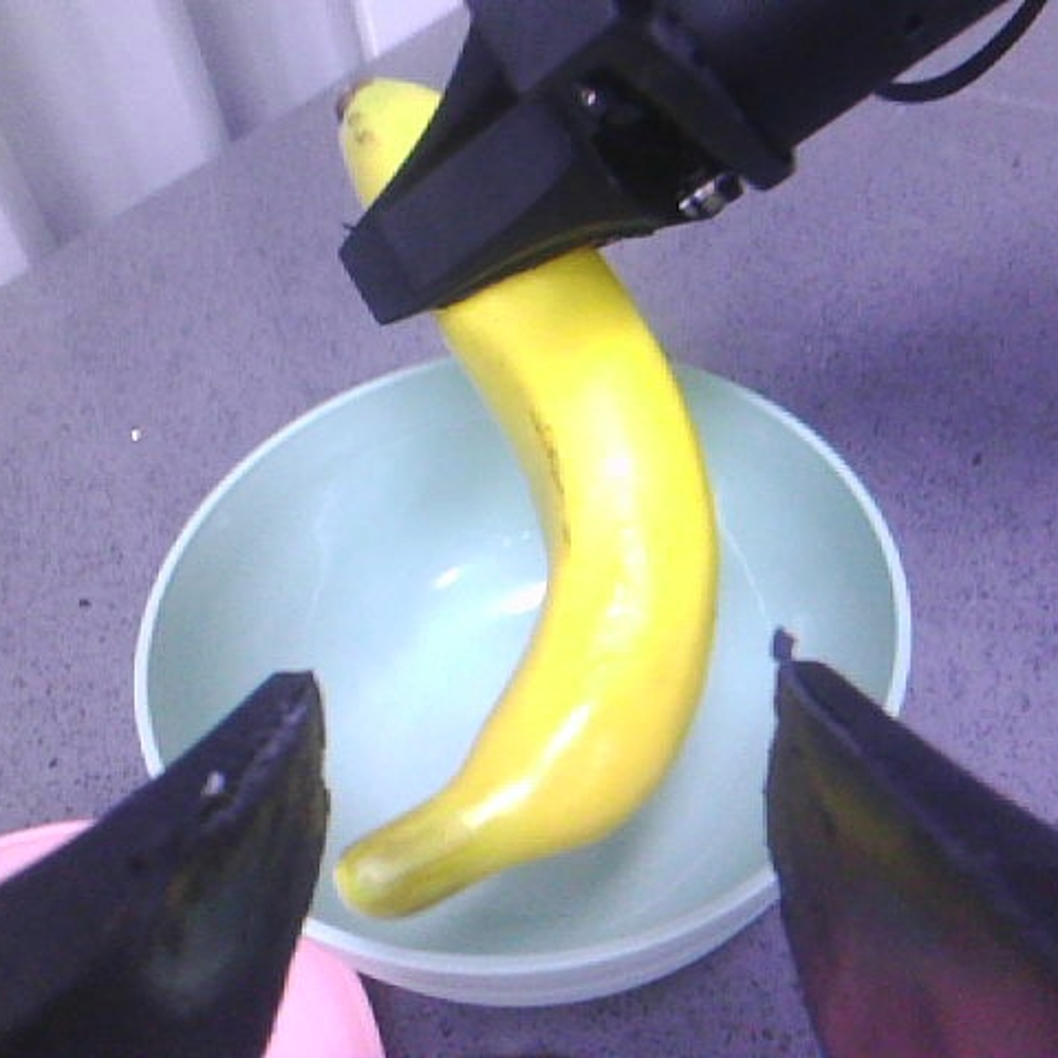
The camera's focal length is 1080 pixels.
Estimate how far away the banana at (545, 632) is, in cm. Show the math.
Real size ≈ 14.0 cm
Edge pixels: (503, 869), (610, 272)
Apparent size = √((610 - 503)² + (869 - 272)²) = 607 px
Depth = focal length · real size / apparent size = 1080 · 14.0 / 607 = 24.9 cm
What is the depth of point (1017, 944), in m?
0.063
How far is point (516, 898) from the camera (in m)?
0.289
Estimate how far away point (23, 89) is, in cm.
59.9
